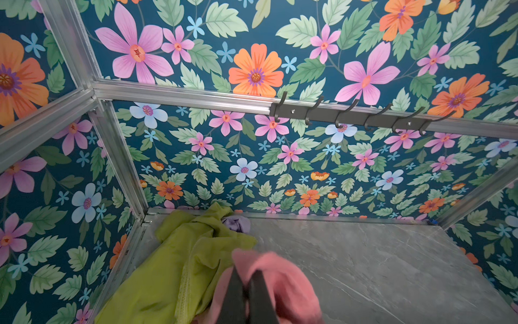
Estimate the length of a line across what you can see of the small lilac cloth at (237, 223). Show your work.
Real size: about 9.5 cm
Edges: (222, 221), (250, 225)
Apparent size = sqrt((250 - 222)^2 + (225 - 221)^2) = 28 px
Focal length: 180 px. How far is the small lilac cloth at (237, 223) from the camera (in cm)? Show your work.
Depth = focal length * real size / apparent size = 180 * 9.5 / 28 = 61.1 cm
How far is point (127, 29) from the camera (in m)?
0.341
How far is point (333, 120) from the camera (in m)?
0.429
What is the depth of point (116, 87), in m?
0.378
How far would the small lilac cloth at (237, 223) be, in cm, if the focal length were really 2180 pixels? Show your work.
Depth = focal length * real size / apparent size = 2180 * 9.5 / 28 = 739.6 cm
